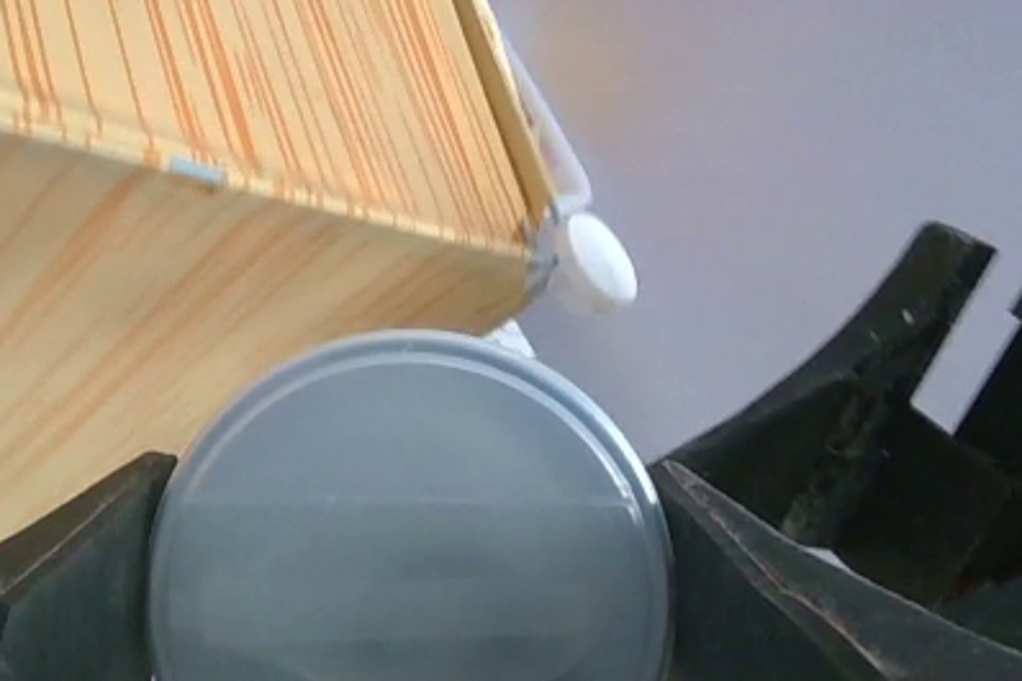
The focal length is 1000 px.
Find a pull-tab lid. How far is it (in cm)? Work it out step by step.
Position in the image: (409, 556)
Endpoints: (150, 598), (666, 598)
Size in the image = 666 - 150 = 516 px
Physical size ≈ 6.4 cm
Distance from the camera = focal length · physical size / size in the image = 1000 · 6.4 / 516 = 12.4 cm
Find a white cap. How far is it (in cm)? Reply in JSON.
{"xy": [591, 281], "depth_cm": 32.6}
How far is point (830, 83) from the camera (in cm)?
77.9
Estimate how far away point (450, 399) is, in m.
0.124
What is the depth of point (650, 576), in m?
0.123
